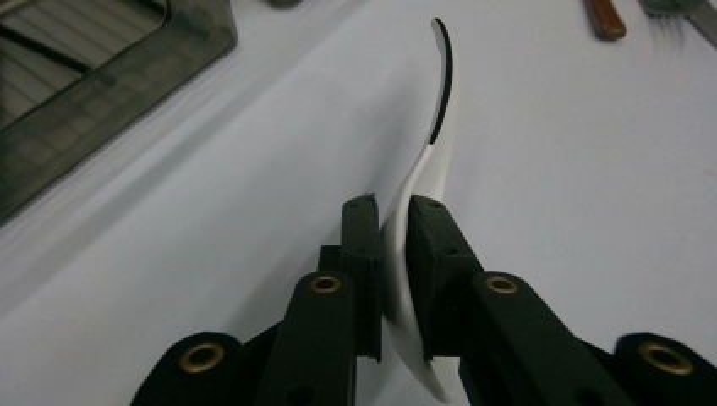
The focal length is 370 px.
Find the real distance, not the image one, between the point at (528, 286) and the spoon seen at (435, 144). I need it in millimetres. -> ~68 mm.
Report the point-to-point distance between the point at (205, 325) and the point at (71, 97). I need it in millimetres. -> ~98 mm.
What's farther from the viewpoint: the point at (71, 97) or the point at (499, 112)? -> The point at (499, 112).
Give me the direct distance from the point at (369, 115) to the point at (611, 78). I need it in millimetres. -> ~142 mm.
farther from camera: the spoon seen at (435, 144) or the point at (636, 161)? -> The point at (636, 161).
